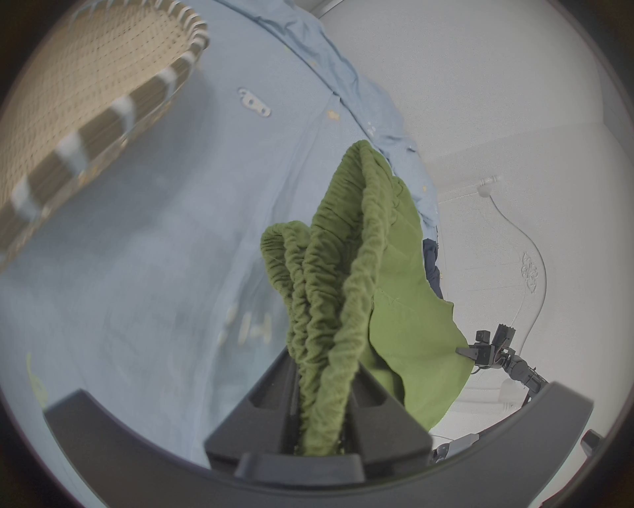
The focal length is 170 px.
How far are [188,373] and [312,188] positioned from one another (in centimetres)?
22.8

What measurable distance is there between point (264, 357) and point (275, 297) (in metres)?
0.055

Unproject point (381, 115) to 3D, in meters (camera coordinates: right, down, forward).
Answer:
(0.192, -0.414, 0.403)

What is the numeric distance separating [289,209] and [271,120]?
0.124m

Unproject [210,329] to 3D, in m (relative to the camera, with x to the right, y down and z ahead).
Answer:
(-0.078, 0.055, 0.108)

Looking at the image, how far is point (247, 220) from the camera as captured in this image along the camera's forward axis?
5.65 inches

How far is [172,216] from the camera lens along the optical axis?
10.0 centimetres

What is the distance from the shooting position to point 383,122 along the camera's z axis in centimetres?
41.1

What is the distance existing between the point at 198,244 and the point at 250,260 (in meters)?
0.044

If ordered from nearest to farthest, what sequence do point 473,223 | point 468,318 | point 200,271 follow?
point 200,271, point 468,318, point 473,223

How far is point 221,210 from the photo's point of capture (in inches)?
5.02

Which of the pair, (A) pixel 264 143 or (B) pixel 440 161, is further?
(B) pixel 440 161

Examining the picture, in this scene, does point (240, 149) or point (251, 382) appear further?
point (240, 149)

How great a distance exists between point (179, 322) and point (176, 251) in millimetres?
49

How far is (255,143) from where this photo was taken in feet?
0.523

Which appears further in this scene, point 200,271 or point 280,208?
point 280,208

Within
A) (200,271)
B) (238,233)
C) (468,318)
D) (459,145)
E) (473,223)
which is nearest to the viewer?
(200,271)

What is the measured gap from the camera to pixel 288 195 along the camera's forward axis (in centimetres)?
18.2

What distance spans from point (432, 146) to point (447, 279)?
1235mm

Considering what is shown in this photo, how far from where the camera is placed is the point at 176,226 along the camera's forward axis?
102 mm

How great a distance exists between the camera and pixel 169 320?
0.089 metres

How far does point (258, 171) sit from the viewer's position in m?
0.158

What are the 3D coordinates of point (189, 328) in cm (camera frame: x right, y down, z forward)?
(-9.0, 5.2, 9.8)
